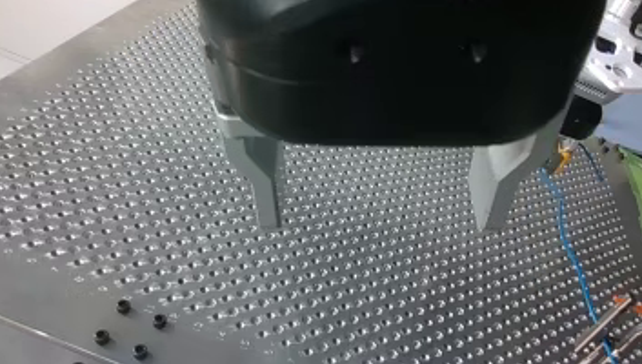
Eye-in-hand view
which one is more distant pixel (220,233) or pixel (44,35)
Pixel (44,35).

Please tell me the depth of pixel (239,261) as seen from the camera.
50.9 cm.

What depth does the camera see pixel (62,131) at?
57.3 cm.

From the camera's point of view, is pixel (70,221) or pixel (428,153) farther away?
Pixel (428,153).

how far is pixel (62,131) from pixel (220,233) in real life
19.9 cm.

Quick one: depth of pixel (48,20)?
161.7 cm.

